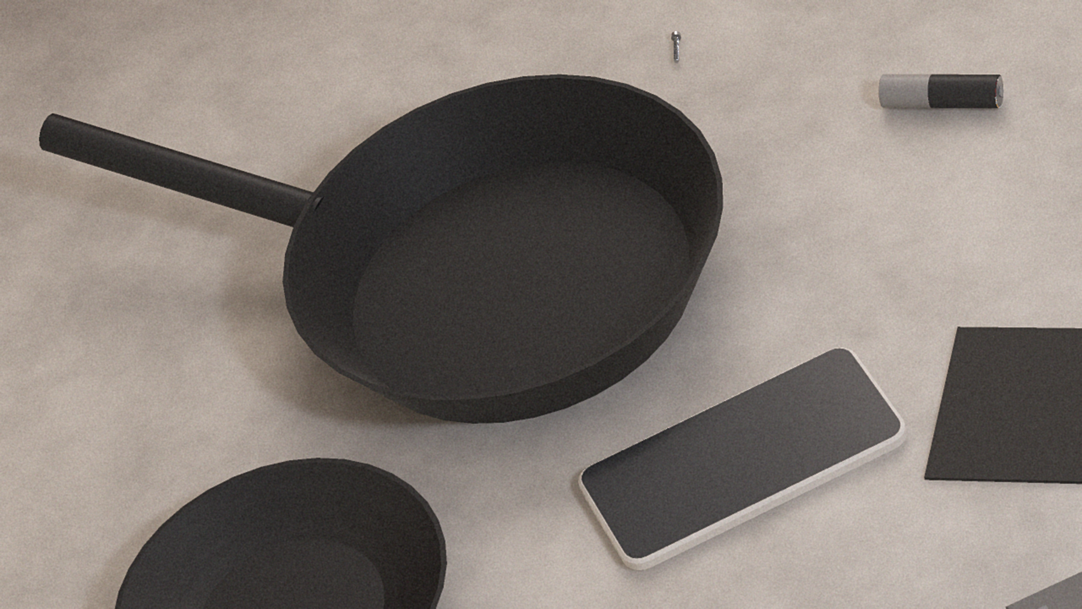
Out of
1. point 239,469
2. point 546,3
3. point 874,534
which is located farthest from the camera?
point 546,3

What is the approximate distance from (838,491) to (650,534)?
9.5 cm

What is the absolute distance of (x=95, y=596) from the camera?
185.0cm

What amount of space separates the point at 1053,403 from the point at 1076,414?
0.048 ft

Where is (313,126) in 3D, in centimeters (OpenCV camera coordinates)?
(-13.1, -10.2, 206.7)

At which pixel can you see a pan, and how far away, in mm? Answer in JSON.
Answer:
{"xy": [478, 240], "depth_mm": 1960}

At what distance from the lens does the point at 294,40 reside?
2125 millimetres

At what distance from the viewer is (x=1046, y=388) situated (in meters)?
1.787

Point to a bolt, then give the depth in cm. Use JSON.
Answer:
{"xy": [675, 39], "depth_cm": 203.6}

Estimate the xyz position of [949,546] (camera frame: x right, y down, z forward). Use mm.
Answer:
(197, 117, 1735)

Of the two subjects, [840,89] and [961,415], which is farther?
[840,89]

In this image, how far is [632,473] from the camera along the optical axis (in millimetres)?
1807

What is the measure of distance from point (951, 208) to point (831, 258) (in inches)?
2.71

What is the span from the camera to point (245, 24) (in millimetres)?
2146

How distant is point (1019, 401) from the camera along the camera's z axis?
178.6cm

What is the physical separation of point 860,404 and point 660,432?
10.2 cm

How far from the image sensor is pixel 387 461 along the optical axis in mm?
1866

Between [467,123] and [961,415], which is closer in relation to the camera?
[961,415]

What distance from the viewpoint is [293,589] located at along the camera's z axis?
5.953 ft
